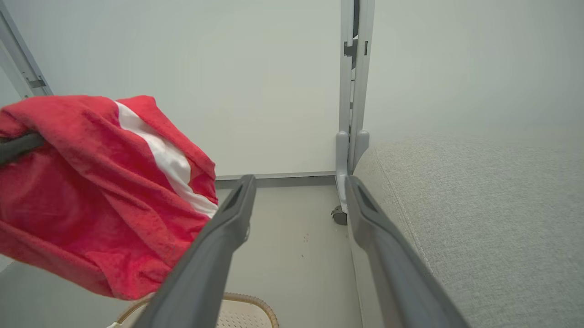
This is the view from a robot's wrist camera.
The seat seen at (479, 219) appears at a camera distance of 24.7 centimeters.
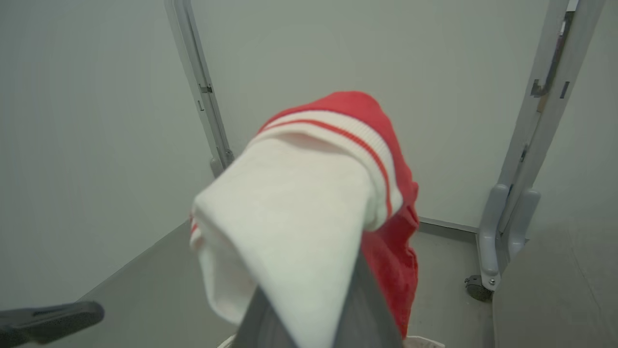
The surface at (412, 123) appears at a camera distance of 64.8 centimeters.
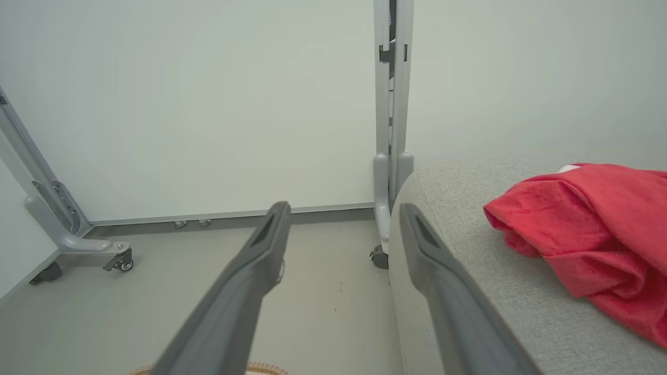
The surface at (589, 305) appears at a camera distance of 20.4 centimeters.
